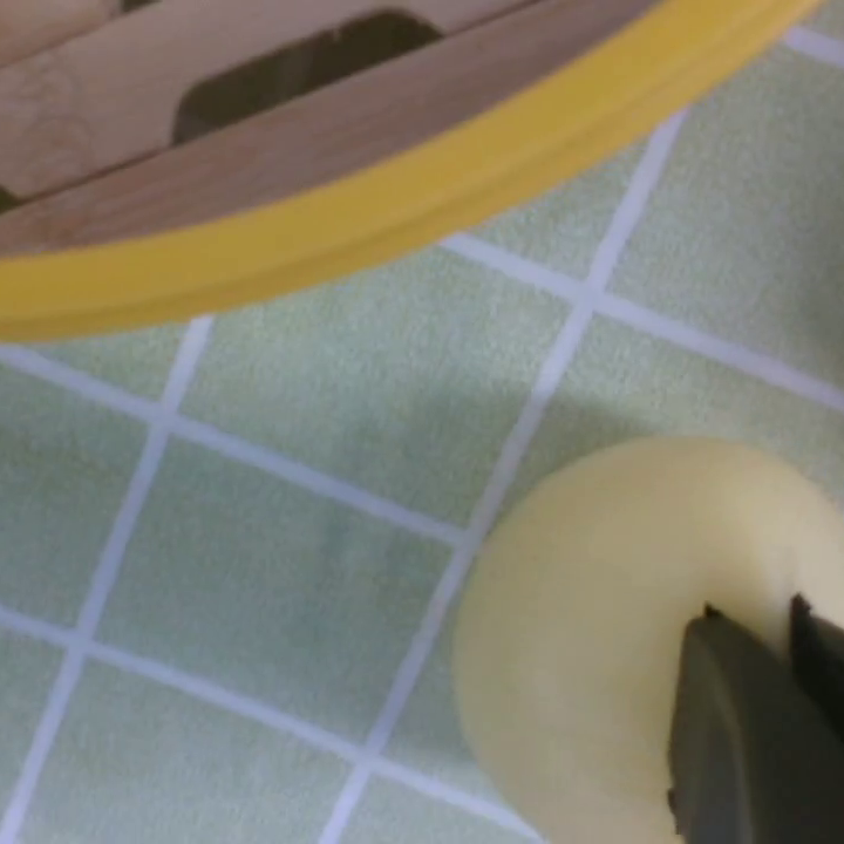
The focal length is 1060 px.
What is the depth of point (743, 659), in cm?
10.9
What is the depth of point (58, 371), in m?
0.155
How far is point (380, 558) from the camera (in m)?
0.157
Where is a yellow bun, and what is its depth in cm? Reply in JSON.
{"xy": [674, 525], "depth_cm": 13.3}
